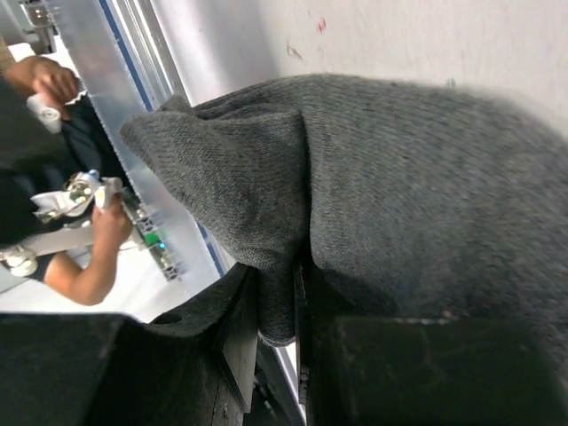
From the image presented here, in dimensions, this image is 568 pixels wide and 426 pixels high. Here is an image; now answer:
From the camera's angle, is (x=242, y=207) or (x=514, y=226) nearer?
(x=514, y=226)

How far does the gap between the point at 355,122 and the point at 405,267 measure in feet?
0.123

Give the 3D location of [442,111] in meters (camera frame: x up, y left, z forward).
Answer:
(0.019, -0.029, 0.066)

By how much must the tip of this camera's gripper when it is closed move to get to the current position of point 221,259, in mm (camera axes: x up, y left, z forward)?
(-22, 52, 139)

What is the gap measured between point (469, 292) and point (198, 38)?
5.33 inches

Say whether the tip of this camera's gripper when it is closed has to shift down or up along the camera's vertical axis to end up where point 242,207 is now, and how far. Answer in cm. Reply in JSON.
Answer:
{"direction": "up", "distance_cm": 2.0}

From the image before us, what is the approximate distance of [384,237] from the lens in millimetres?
89

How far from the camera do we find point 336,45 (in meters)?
0.082

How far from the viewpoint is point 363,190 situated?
0.089 meters

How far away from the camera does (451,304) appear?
0.251 ft

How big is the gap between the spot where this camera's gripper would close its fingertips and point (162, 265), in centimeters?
68.5

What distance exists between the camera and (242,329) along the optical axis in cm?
9.6

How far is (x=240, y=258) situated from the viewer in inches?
4.56

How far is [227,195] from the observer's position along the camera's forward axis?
3.94 inches

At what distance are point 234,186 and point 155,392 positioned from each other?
6.2 centimetres

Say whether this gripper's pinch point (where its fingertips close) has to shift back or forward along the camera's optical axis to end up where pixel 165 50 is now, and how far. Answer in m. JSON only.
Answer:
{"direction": "forward", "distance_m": 0.032}

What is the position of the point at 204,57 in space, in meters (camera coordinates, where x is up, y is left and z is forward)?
(0.064, 0.036, 0.145)

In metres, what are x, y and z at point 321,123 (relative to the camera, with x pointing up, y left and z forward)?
(0.023, -0.008, 0.093)

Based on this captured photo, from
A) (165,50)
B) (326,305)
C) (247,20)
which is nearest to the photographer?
(326,305)

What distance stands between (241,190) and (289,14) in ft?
0.159

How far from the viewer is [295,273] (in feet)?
0.399

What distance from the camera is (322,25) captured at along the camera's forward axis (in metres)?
0.083

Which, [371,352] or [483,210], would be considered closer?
[371,352]

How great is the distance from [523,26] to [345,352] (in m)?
0.052

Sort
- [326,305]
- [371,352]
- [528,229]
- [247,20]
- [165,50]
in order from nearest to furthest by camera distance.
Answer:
[371,352] < [528,229] < [326,305] < [247,20] < [165,50]

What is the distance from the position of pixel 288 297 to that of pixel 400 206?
5.8 centimetres

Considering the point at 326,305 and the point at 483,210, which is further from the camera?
the point at 326,305
